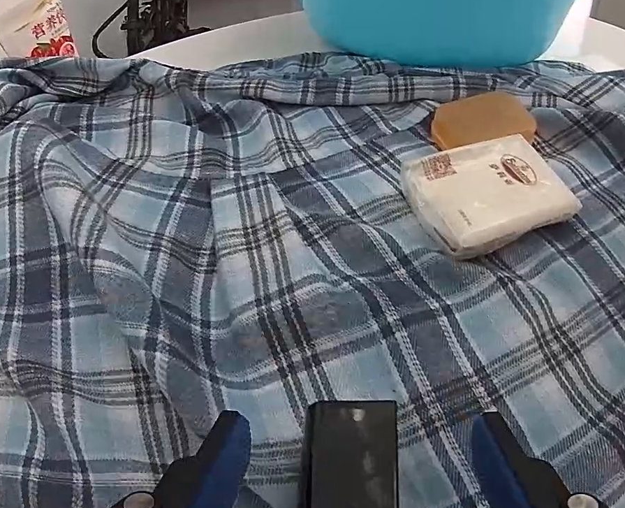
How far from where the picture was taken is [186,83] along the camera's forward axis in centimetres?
27.7

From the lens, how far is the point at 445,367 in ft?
0.51

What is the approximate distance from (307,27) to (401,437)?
40.1 centimetres

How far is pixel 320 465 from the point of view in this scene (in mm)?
108

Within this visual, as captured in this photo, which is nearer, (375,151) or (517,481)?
(517,481)

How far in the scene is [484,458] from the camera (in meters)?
0.09

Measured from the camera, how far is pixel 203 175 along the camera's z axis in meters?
0.23

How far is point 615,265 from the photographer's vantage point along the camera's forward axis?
0.18m

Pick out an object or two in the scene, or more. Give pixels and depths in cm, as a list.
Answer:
- glossy black rectangular box [352,474]: 10.6 cm

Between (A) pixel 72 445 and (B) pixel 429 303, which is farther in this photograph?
(B) pixel 429 303

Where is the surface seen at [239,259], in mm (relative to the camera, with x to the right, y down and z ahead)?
(-32, 2, 190)

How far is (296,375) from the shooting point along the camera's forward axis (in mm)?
160

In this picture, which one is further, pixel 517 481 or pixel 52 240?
pixel 52 240

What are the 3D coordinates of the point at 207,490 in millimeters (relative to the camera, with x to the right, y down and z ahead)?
(-24, 50, 80)

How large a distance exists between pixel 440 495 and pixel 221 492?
0.259 feet

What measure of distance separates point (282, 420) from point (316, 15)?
0.30 meters

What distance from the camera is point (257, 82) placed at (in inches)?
11.07

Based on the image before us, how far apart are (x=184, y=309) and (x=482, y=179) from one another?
14.9 cm
